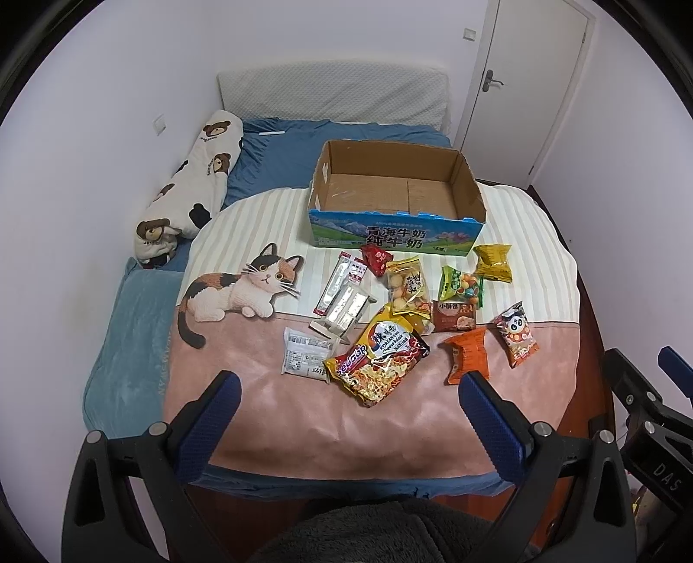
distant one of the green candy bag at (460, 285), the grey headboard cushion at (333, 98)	the grey headboard cushion
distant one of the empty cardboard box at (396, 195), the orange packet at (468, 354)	the empty cardboard box
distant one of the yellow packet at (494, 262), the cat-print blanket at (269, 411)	the yellow packet
